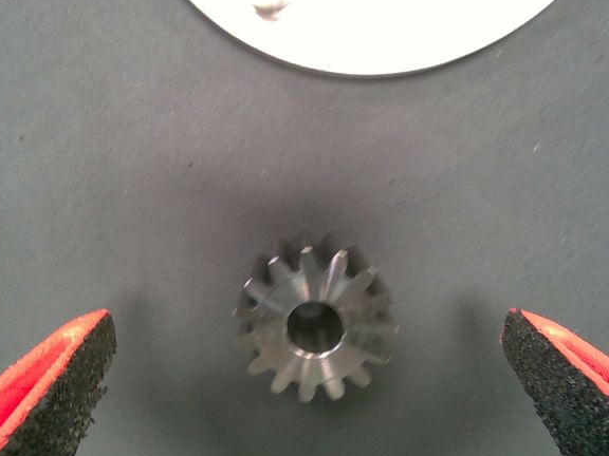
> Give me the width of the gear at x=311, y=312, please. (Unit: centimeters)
4.0 cm
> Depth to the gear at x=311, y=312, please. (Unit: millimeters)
112 mm
